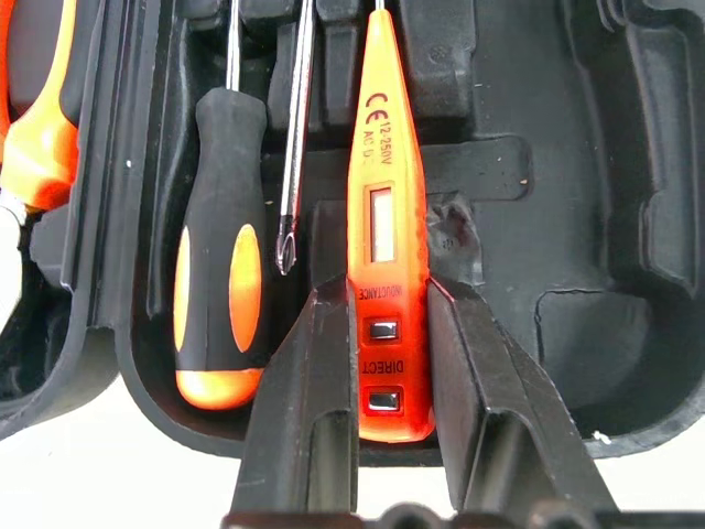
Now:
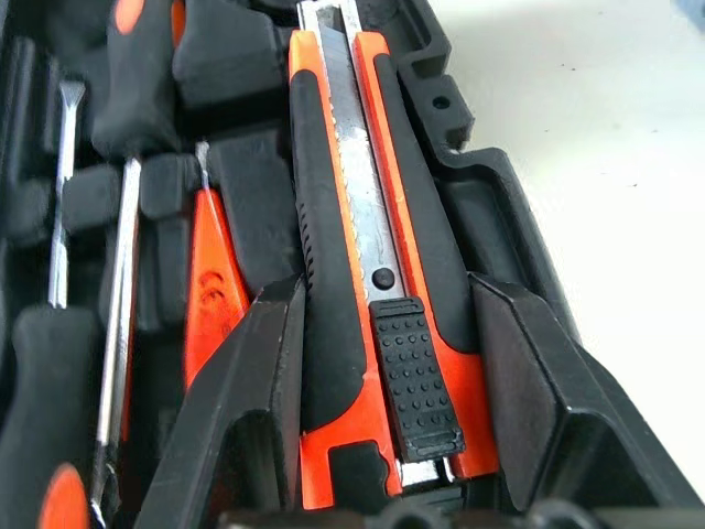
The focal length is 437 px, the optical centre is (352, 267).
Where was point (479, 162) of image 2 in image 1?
[684, 8]
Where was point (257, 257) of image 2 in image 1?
[427, 74]
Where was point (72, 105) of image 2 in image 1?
out of view
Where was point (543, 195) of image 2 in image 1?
out of view
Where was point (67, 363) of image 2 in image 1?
[246, 142]
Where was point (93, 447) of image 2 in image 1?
[266, 216]
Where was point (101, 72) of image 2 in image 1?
out of view
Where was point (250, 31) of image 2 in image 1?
out of view
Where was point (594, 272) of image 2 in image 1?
out of view
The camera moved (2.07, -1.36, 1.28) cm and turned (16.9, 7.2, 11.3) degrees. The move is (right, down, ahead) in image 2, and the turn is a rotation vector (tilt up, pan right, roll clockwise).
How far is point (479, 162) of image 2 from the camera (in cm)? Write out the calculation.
Same point in image 1: (684, 8)
Lens distortion: small
With the camera's turn undone = (684, 8) rotated by (-16.9, -7.2, -11.3) degrees = (537, 129)
Disparity in x = 537 - 479 = 58 px
Pixels from centre = 537 - 352 = 185 px
Depth = (focal length * move right - pixels from centre * move ahead) / disparity = (437 * 2.07 - 185 * 1.28) / 58 = (904.59 - 236.8) / 58 = 667.79 / 58 = 11.5 cm
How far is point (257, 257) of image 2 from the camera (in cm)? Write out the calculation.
Same point in image 1: (427, 74)
Lens distortion: small
With the camera's turn undone = (427, 74) rotated by (-16.9, -7.2, -11.3) degrees = (344, 210)
Disparity in x = 344 - 257 = 87 px
Pixels from centre = 344 - 352 = -8 px
Depth = (focal length * move right - pixels from centre * move ahead) / disparity = (437 * 2.07 - (-8) * 1.28) / 87 = (904.59 - (-10.24)) / 87 = 914.83 / 87 = 10.5 cm
